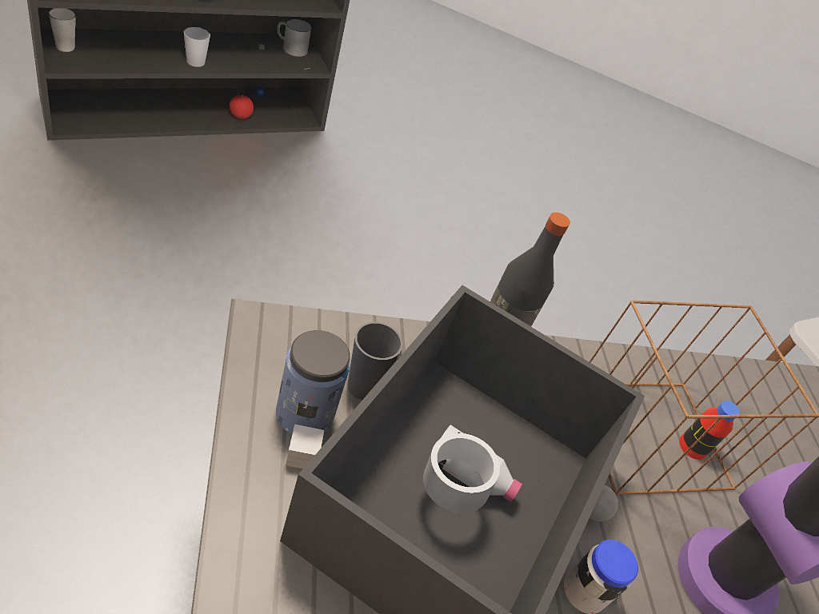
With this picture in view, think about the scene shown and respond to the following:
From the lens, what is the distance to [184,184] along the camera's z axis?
7.562ft

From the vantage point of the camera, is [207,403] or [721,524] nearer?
[721,524]

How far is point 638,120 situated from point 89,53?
7.483ft

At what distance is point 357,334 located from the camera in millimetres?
1045

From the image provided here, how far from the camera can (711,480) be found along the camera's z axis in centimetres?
117.4

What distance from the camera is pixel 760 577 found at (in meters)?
0.96

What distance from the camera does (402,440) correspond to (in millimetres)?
1077

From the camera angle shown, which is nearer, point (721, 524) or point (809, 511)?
point (809, 511)

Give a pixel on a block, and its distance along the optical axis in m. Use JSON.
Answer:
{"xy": [303, 445], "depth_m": 0.987}

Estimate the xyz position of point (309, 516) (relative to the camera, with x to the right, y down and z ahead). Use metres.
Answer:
(-0.115, 0.242, 0.854)

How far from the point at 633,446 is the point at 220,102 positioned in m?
2.00

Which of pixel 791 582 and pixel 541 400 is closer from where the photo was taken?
pixel 791 582

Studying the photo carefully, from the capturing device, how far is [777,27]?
10.342 ft

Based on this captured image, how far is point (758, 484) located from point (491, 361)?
1.302ft

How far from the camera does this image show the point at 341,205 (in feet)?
7.95

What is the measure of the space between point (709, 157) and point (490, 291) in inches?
61.09

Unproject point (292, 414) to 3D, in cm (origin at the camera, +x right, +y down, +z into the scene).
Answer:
(-15.9, 14.6, 100.4)

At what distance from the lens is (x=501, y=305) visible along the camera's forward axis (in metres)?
1.12
